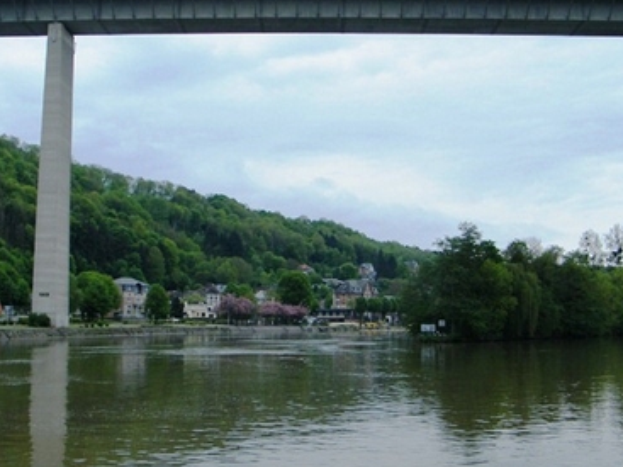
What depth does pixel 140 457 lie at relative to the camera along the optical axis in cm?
1595

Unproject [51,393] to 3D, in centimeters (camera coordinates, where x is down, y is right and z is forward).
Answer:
(533, -867, 2739)

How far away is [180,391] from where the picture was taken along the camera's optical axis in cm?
2891

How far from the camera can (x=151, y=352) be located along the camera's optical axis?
58.9 metres

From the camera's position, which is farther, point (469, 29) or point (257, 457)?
point (469, 29)

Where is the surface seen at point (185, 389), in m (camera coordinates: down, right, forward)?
(5.58, -4.49, 29.57)

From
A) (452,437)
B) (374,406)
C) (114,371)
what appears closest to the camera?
(452,437)

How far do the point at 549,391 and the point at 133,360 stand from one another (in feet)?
82.5

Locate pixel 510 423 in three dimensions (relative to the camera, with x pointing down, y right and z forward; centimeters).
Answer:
(485, 505, 2162)

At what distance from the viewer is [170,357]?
52.2m

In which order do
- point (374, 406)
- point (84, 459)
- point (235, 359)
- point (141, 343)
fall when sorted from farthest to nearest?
point (141, 343), point (235, 359), point (374, 406), point (84, 459)

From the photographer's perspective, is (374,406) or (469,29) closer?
(374,406)

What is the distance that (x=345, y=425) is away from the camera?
68.9 ft

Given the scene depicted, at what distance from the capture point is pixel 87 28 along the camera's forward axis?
64.8 metres

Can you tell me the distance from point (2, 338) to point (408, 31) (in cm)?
4062

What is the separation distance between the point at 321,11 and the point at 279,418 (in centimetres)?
4323

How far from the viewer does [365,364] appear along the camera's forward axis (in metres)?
46.9

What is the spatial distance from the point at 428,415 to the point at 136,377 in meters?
15.7

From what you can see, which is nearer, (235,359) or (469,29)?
(235,359)

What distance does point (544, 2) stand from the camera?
59479 mm

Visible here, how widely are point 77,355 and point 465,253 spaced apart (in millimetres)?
41709

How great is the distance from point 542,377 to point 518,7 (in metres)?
31.9

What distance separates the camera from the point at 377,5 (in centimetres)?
5969
